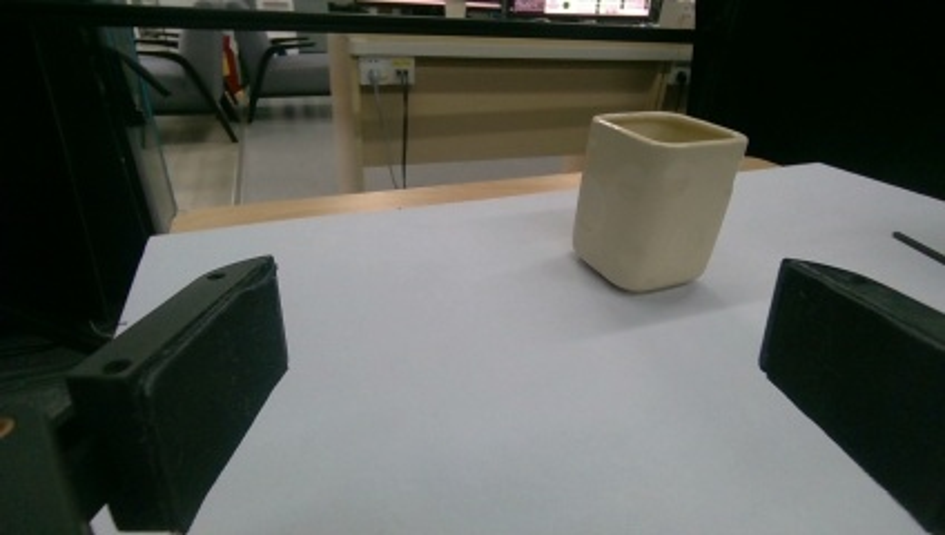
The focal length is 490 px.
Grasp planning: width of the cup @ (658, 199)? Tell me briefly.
Just about 3.8 inches.

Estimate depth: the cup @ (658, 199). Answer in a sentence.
It's 11.8 inches away.

